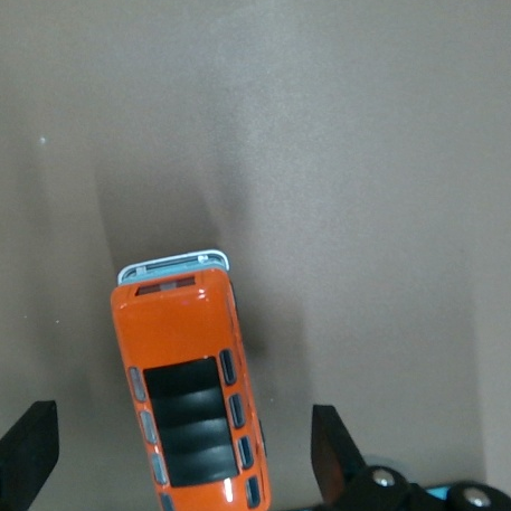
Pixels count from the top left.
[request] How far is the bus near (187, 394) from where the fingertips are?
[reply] 1.1 cm
